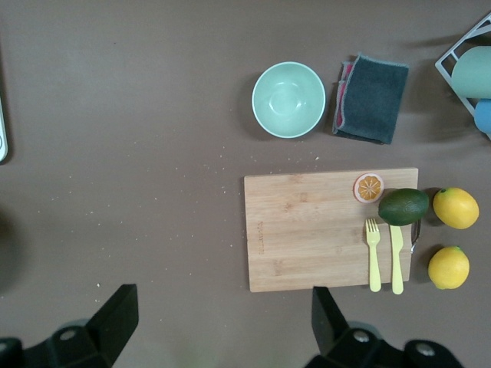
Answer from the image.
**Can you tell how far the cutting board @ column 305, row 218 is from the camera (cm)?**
About 56.9cm

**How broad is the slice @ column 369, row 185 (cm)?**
About 5.6cm

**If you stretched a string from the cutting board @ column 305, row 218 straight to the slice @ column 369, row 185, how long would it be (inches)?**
About 5.3in

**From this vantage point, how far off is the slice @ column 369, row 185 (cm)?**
About 55.4cm

